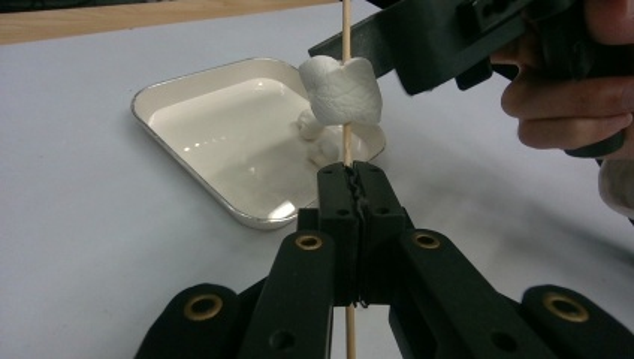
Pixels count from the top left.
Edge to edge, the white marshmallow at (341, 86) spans 31 millimeters.
